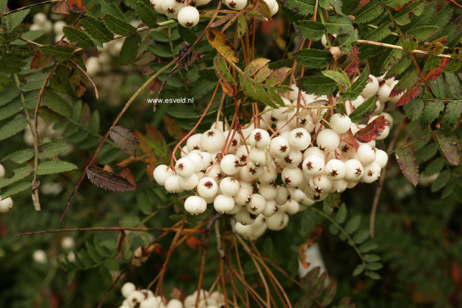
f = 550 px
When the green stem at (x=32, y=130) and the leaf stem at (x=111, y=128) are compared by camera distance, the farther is the green stem.
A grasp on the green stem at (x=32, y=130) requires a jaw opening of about 0.2 cm.
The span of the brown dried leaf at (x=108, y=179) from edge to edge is 0.8 cm.
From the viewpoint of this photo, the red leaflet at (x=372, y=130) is 21.9 cm away.
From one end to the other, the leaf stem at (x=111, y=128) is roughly 8.1 cm.
